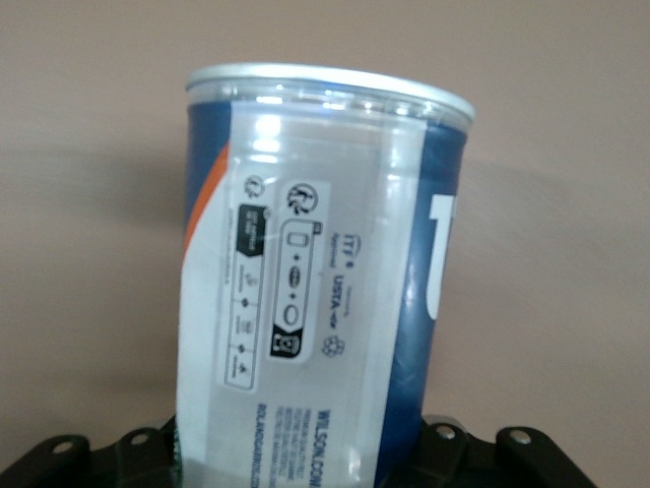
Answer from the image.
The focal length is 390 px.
<question>What's the range from the camera to the can at 316,286?
a: 12.3 centimeters
b: 17.8 centimeters
c: 8.5 centimeters
d: 5.8 centimeters</question>
<answer>c</answer>
<question>What distance is the spot at pixel 72,460 from the camera at?
a: 5.2 centimeters
b: 9.7 centimeters
c: 1.5 centimeters
d: 2.8 centimeters</question>
<answer>b</answer>
<question>Tell me the distance from the viewpoint to the spot at pixel 463,109.
a: 8.9 centimeters
b: 5.0 centimeters</question>
<answer>a</answer>
<question>Okay, the spot at pixel 198,191 versus the spot at pixel 469,357: which one's closer to the camera?
a: the spot at pixel 469,357
b: the spot at pixel 198,191</question>
<answer>b</answer>
<question>Estimate the camera's range to the spot at pixel 581,399.
a: 19.5 centimeters
b: 9.7 centimeters</question>
<answer>a</answer>
<question>What's the camera's distance to the spot at pixel 9,273?
a: 11.2 centimeters
b: 6.4 centimeters
c: 19.7 centimeters
d: 3.6 centimeters</question>
<answer>c</answer>
<question>How far into the scene is the spot at pixel 103,315, counting from the camera?
a: 4.2 centimeters
b: 9.1 centimeters
c: 19.8 centimeters
d: 42.9 centimeters</question>
<answer>c</answer>
